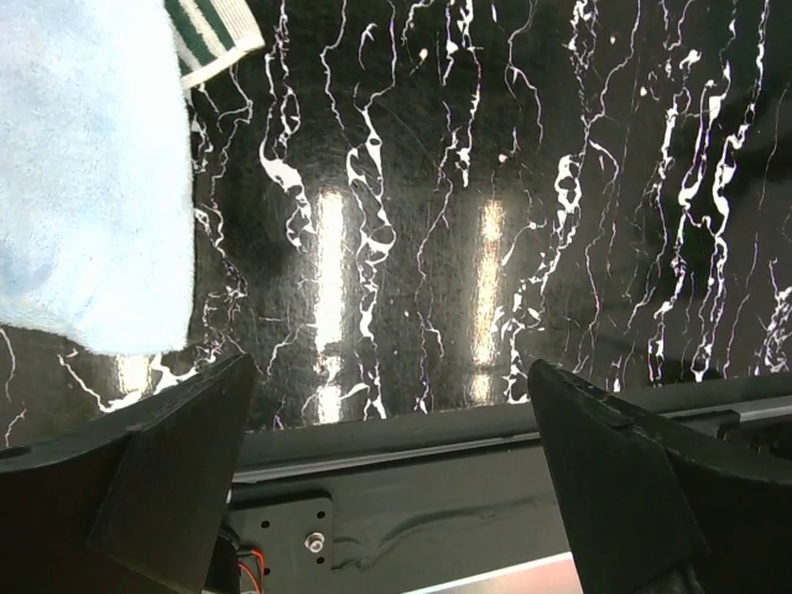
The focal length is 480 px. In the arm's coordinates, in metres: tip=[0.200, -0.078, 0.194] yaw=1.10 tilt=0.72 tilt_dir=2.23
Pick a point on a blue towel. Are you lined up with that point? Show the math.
Blue towel: at (97, 186)
Spot straight below the gripper: (296, 270)
Error right in the picture: about -0.105 m
Error up in the picture: about 0.053 m
Picture right, in the arm's axes = (cos(yaw), sin(yaw)) = (cos(1.10), sin(1.10)) = (0.454, 0.891)
Picture up, in the arm's axes = (-sin(yaw), cos(yaw)) = (-0.891, 0.454)
Move = error right * picture right + error up * picture up = -0.105 * (0.454, 0.891) + 0.053 * (-0.891, 0.454) = (-0.095, -0.069) m
Target = tip + move = (0.200, -0.078) + (-0.095, -0.069) = (0.105, -0.147) m
Distance to move = sqrt((-0.095)^2 + (-0.069)^2) = 0.117 m
Lined up (within 0.02 m)? 0.117 >= 0.02, so no
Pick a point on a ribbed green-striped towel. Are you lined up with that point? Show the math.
Ribbed green-striped towel: at (215, 31)
Spot straight below the gripper: (296, 270)
Error right in the picture: about -0.041 m
Error up in the picture: about 0.138 m
Picture right, in the arm's axes = (cos(yaw), sin(yaw)) = (cos(1.10), sin(1.10)) = (0.454, 0.891)
Picture up, in the arm's axes = (-sin(yaw), cos(yaw)) = (-0.891, 0.454)
Move = error right * picture right + error up * picture up = -0.041 * (0.454, 0.891) + 0.138 * (-0.891, 0.454) = (-0.142, 0.026) m
Target = tip + move = (0.200, -0.078) + (-0.142, 0.026) = (0.058, -0.052) m
Distance to move = sqrt((-0.142)^2 + 0.026^2) = 0.144 m
Lined up (within 0.02 m)? 0.144 >= 0.02, so no
